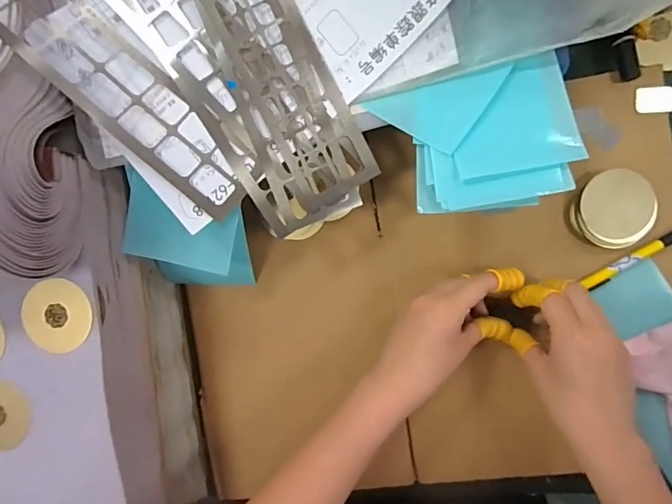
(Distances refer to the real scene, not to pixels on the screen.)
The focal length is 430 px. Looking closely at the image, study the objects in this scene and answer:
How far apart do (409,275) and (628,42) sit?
0.28 metres

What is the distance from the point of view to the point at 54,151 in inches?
12.64

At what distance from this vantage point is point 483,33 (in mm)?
330

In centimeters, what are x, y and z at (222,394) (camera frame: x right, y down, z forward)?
(-12.1, 15.1, 46.4)

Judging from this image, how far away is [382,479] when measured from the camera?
422 mm

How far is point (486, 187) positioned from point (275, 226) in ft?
0.57

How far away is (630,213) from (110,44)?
466 mm

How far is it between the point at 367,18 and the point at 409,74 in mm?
55

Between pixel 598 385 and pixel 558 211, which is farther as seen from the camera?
pixel 558 211

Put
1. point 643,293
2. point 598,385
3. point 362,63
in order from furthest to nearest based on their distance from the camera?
point 643,293
point 362,63
point 598,385

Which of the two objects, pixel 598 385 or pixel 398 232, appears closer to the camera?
pixel 598 385

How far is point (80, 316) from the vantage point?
0.35 meters

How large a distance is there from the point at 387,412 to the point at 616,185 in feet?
0.91

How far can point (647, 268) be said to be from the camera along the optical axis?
0.39 m

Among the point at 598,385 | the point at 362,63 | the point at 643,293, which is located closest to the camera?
the point at 598,385

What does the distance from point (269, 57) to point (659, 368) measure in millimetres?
433

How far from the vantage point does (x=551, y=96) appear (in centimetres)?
32.6

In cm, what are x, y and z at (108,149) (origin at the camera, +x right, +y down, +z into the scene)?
(-18.4, -8.3, 35.5)

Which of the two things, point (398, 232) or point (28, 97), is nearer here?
point (28, 97)

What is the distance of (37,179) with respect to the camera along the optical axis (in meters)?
0.31

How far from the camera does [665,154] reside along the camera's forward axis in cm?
38.1

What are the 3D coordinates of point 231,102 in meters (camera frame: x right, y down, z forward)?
(-0.086, -0.124, 0.361)

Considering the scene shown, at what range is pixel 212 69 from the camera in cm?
36.3
